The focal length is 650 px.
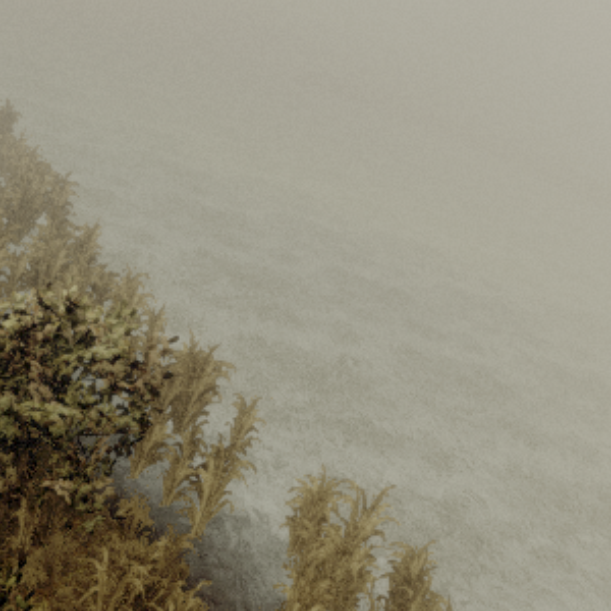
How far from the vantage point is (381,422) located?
51.2 feet

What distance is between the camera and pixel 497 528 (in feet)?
44.5

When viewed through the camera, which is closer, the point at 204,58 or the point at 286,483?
the point at 286,483

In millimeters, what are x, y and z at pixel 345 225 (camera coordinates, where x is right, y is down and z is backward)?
(1800, -3684, -29067)

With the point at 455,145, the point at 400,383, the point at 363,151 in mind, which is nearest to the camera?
the point at 400,383

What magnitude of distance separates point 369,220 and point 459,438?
55.1ft

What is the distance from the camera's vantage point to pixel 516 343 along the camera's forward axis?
22891 millimetres

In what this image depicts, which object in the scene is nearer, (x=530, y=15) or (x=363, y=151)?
(x=363, y=151)

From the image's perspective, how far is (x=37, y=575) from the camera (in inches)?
347

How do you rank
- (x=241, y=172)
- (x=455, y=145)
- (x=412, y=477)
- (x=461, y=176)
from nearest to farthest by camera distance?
(x=412, y=477) < (x=241, y=172) < (x=461, y=176) < (x=455, y=145)

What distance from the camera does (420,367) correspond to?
1878 centimetres

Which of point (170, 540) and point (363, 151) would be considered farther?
point (363, 151)

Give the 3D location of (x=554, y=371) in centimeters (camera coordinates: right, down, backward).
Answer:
(825, 212, -2178)

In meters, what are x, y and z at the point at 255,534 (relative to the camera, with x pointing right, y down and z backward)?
(-0.83, 3.79, -11.18)

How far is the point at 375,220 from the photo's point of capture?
31584 millimetres

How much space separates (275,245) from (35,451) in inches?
600

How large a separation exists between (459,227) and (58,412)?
3153 centimetres

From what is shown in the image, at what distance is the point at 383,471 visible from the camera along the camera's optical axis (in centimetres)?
1396
